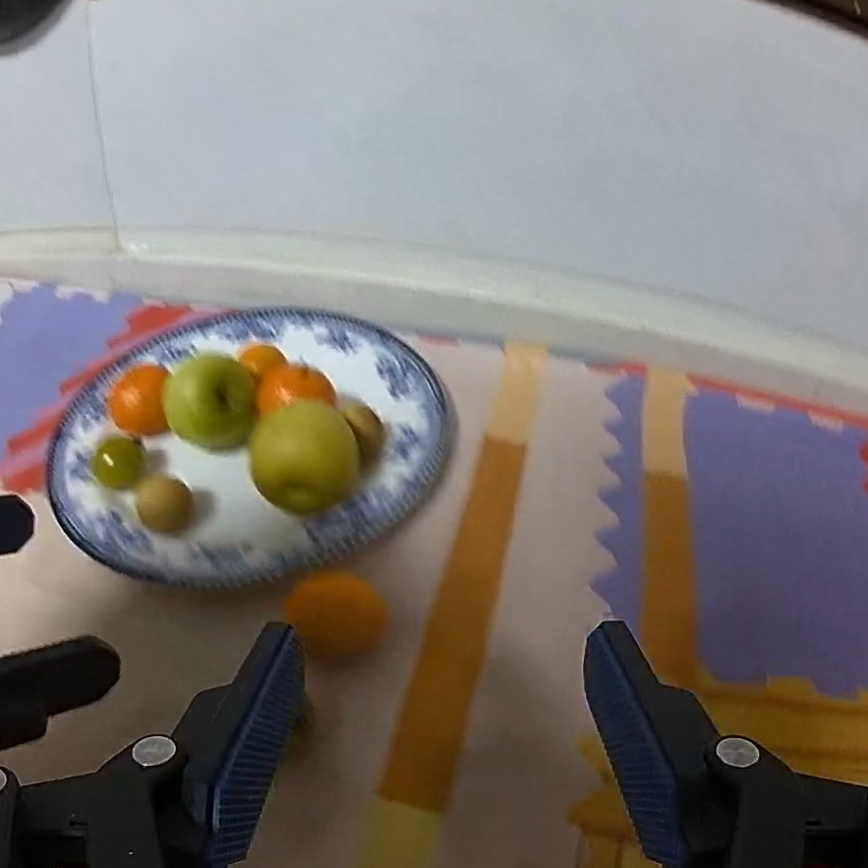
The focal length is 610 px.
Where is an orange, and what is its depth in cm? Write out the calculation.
Pixel: (334, 612)
Edge pixels: (312, 574), (362, 655)
Apparent span = √((362 − 312)² + (655 − 574)²) = 95 px
Real span ≈ 3.5 cm
Depth = focal length × real span / apparent span = 610 × 3.5 / 95 = 22.5 cm
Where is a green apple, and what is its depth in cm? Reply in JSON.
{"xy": [208, 400], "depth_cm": 27.8}
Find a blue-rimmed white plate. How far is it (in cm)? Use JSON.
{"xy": [241, 542], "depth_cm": 25.3}
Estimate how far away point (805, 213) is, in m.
0.275
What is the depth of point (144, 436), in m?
0.301
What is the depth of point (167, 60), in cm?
29.5
